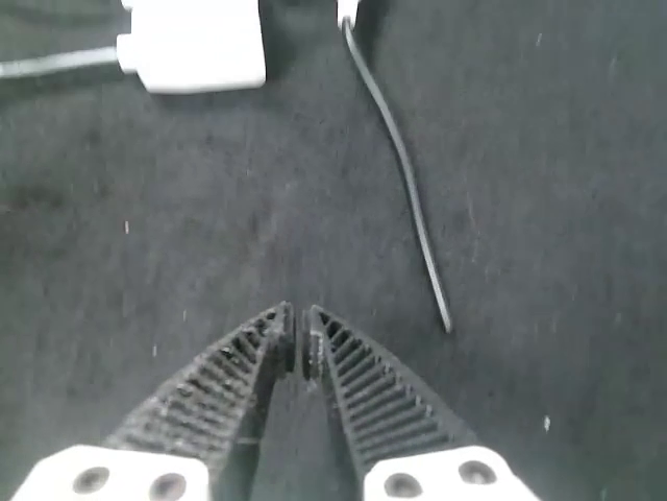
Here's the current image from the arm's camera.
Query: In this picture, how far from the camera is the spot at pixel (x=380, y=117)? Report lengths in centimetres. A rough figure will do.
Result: Looks like 18cm.
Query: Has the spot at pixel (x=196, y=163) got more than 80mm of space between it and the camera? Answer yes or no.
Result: Yes.
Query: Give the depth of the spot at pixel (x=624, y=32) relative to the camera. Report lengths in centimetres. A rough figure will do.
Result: Looks like 20cm.
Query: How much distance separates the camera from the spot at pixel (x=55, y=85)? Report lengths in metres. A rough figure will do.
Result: Maybe 0.19m.
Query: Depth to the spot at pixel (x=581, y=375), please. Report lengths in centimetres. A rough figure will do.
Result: That's 15cm.
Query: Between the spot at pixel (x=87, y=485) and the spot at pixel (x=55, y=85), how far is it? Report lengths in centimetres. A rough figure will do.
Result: Around 17cm, point to point.
